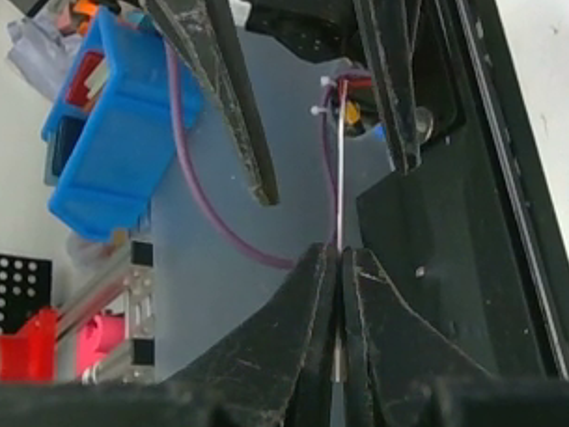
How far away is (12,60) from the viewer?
280.6cm

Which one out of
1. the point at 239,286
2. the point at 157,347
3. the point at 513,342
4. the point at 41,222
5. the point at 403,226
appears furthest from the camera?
the point at 41,222

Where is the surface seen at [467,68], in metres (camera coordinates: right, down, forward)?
(0.131, -0.104, 0.511)

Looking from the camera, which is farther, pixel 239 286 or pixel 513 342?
pixel 239 286

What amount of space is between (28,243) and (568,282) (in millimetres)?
2298

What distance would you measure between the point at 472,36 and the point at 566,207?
157 mm

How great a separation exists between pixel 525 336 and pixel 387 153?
7.65 inches

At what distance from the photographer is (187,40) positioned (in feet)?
0.526

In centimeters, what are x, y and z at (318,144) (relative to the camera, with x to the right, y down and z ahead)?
(3.1, -6.2, 65.2)

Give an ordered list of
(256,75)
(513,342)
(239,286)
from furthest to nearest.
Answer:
1. (256,75)
2. (239,286)
3. (513,342)

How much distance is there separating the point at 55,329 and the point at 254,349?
1083mm

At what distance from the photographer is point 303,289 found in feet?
0.380

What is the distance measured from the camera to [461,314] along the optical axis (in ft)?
1.561

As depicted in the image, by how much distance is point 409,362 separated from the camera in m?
0.086

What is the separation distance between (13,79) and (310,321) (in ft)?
9.618

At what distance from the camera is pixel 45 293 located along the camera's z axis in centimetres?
240.6

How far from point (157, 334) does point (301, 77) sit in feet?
1.164

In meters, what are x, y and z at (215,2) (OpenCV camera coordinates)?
(-0.015, -0.047, 0.163)

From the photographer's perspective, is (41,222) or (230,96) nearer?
(230,96)

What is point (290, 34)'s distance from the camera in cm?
50.6

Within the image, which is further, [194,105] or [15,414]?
[194,105]

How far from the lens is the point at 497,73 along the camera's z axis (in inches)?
19.20

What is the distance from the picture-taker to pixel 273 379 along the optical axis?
81 millimetres
